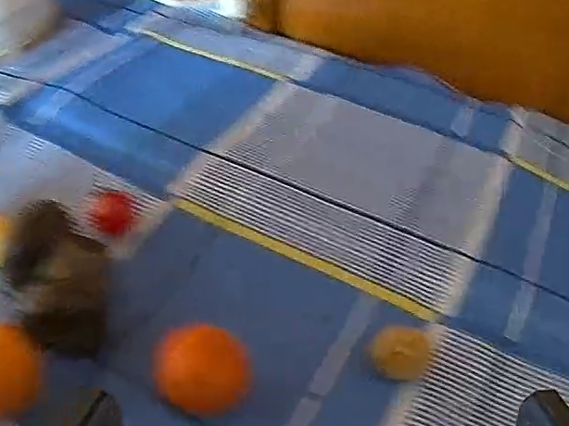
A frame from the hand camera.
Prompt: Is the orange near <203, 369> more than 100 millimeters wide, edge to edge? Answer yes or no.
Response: no

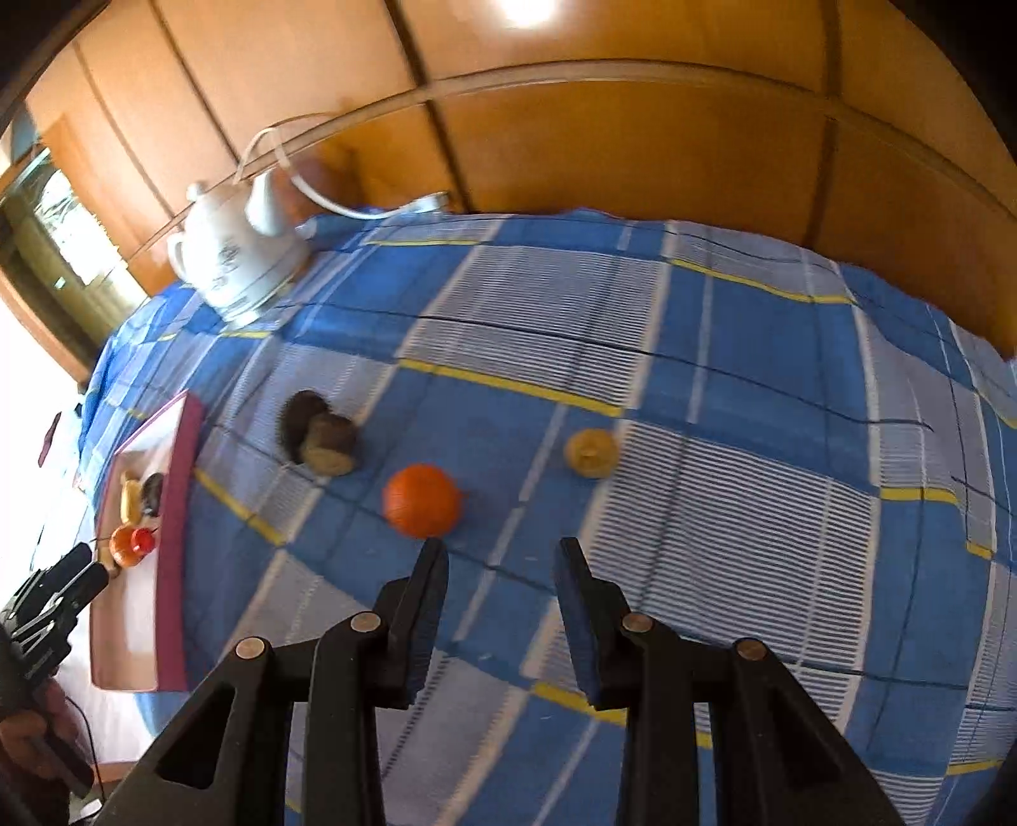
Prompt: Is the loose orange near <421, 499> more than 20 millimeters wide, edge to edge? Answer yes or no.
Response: yes

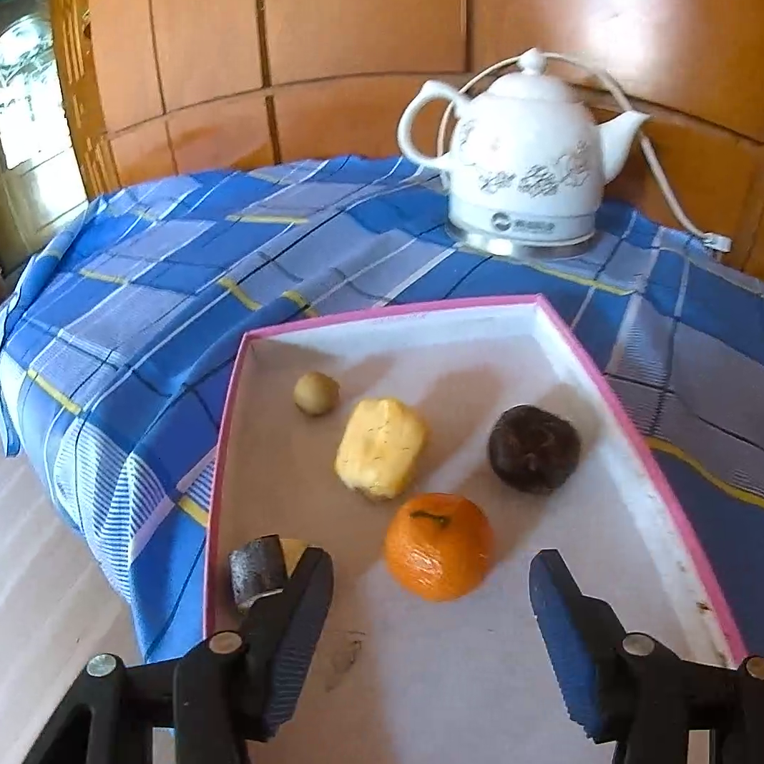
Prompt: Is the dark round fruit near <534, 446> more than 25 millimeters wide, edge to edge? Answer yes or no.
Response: yes

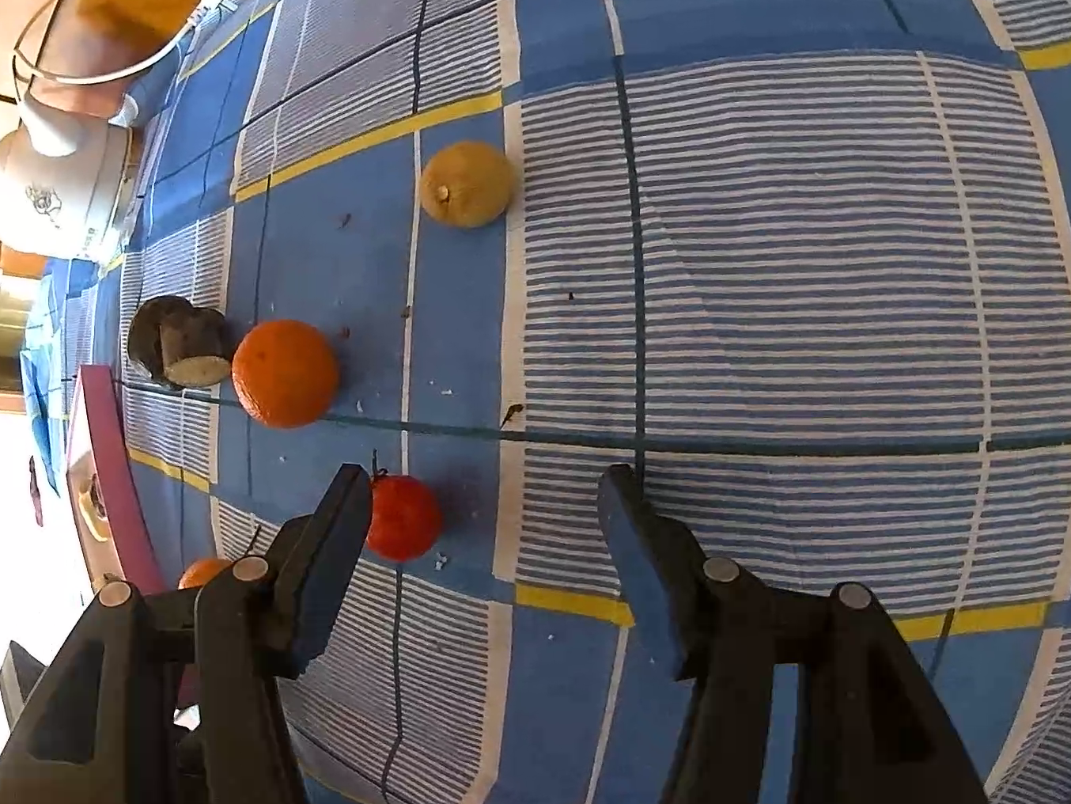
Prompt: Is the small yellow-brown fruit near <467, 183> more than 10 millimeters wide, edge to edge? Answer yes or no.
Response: yes

